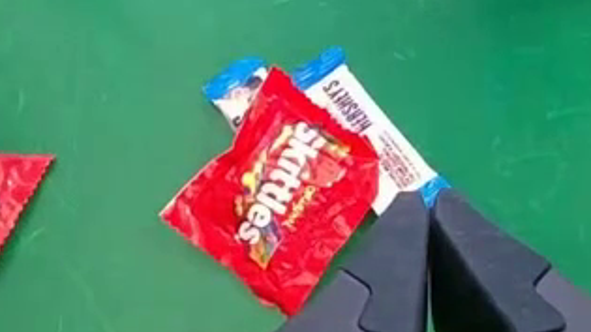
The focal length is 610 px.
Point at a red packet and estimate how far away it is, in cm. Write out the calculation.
Location: (271, 209)
Endpoints: (226, 266), (336, 123)
Size in the image = √((336 − 226)² + (266 − 123)²) = 180 px
Physical size ≈ 7.5 cm
Distance = focal length × physical size ÷ size in the image = 610 × 7.5 ÷ 180 = 25.4 cm
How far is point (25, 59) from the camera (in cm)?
32.2
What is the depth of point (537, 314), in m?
0.064
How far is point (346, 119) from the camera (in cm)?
27.6
